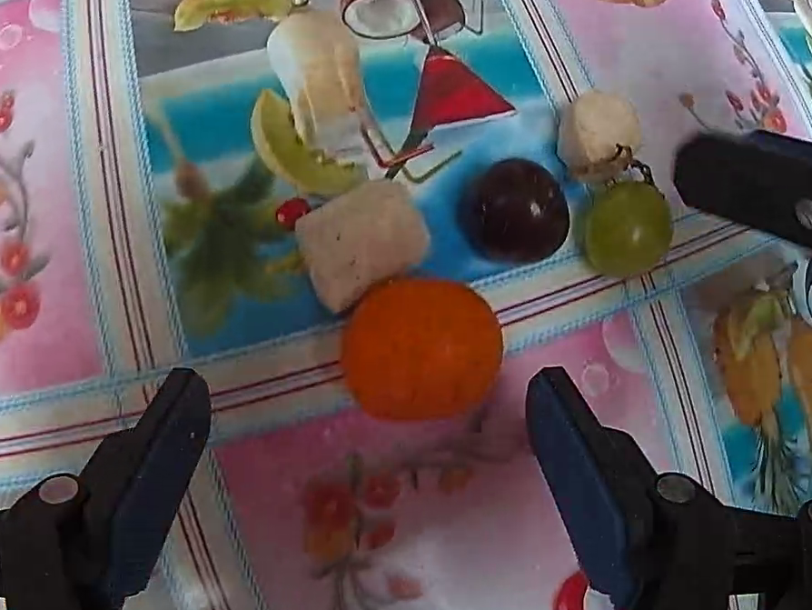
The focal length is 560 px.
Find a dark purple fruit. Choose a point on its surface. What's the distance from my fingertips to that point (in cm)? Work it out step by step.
Where the fingertips would meet: at (365, 375), depth ≈ 13.1 cm
Dark purple fruit: at (512, 209), depth ≈ 13.4 cm
Ahead = object depth - fingertip depth = 13.4 - 13.1 = 0.3 cm
Right of the fingertips ≈ 3.6 cm
Down from the fingertips ≈ -4.0 cm
Total distance = sqrt(ahead^2 + right^2 + down^2) = sqrt(0.3^2 + 3.6^2 + (-4.0)^2) = 5.4 cm
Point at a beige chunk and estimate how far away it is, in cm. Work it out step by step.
Location: (366, 237)
Edges: (308, 271), (418, 211)
Apparent size = sqrt((418 - 308)^2 + (271 - 211)^2) = 125 px
True size ≈ 2.8 cm
Distance = focal length * true size / apparent size = 560 * 2.8 / 125 = 12.5 cm
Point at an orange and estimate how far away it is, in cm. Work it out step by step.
Location: (421, 340)
Edges: (341, 349), (502, 349)
Apparent size = 502 - 341 = 161 px
True size ≈ 3.4 cm
Distance = focal length * true size / apparent size = 560 * 3.4 / 161 = 11.8 cm
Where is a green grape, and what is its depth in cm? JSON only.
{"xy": [628, 221], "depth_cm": 14.1}
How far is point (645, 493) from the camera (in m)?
0.07
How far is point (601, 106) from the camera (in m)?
0.15
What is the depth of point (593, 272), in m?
0.16
